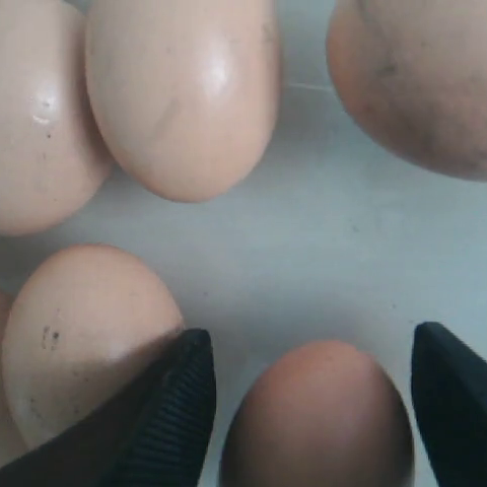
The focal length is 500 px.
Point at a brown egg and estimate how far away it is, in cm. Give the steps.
Location: (322, 421)
Endpoints: (236, 413), (406, 413)
Span in the image = 406 - 236 = 170 px
Real span: about 3.5 cm
Depth = focal length * real span / span in the image = 500 * 3.5 / 170 = 10.3 cm
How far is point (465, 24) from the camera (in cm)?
7.7
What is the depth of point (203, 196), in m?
0.108
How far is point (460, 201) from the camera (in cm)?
12.9
